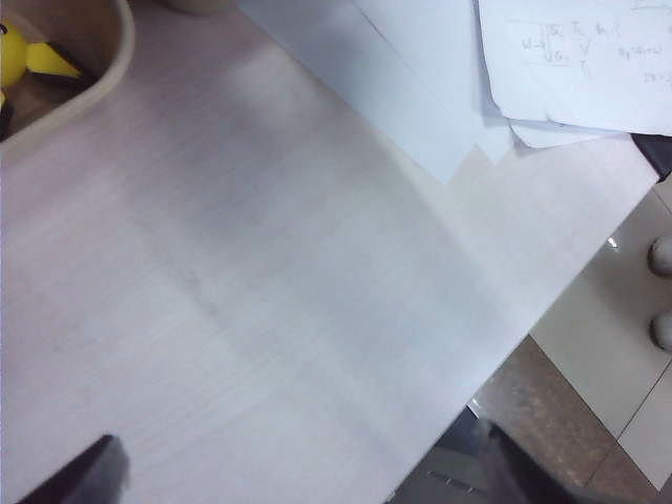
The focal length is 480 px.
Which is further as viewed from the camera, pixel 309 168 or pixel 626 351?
pixel 626 351

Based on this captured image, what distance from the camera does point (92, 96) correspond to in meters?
0.195

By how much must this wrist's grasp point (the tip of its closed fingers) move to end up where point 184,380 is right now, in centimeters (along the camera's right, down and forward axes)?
(-6.9, 2.4, 13.7)

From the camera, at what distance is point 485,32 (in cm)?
31.9

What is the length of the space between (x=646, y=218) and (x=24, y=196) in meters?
1.475

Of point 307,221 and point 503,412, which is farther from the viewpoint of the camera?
point 503,412

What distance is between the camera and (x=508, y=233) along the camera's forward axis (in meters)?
0.303

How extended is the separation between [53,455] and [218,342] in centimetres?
8.4

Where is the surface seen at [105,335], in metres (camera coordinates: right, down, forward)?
(-0.112, 0.039, 0.224)

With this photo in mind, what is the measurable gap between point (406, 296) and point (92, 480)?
0.208m

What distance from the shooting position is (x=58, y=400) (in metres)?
0.215

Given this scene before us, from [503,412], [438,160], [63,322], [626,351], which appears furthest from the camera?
[626,351]

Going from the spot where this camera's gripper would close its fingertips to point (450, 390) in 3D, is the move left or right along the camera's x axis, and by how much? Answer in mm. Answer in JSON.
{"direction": "right", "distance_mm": 70}

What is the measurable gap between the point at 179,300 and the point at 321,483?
118mm

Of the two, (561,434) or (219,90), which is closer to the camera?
(219,90)

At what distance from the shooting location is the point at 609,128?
33.9 centimetres

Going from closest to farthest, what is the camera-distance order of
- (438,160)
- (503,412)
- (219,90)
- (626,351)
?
(219,90) → (438,160) → (503,412) → (626,351)

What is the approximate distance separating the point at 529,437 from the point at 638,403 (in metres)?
0.343

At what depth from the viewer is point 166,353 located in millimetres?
231

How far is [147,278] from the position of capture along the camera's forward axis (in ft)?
0.766

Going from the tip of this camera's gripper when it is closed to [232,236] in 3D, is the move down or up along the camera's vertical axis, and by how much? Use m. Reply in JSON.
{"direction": "up", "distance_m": 0.047}

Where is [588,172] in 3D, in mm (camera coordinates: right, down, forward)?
(168, -56, 331)

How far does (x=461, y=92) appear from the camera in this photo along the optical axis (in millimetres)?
307

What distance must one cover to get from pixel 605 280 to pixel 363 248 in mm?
1184

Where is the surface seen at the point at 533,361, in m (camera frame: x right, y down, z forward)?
(0.452, 0.260, 1.146)

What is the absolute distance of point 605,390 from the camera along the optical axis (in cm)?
119.7

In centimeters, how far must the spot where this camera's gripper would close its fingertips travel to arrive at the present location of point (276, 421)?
15.7
